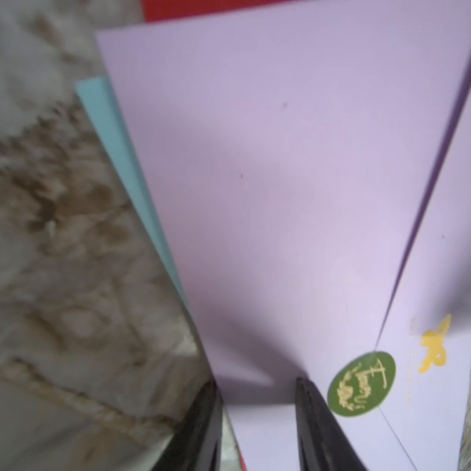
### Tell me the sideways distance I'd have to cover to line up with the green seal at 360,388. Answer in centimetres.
right 3.9

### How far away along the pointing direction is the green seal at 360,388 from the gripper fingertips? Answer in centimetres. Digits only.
0.5

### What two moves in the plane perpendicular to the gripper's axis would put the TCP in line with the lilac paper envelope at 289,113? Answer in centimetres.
right 0.7, then up 8.5

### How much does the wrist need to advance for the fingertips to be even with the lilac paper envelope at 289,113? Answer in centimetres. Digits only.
1.0

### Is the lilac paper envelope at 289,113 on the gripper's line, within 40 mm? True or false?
False

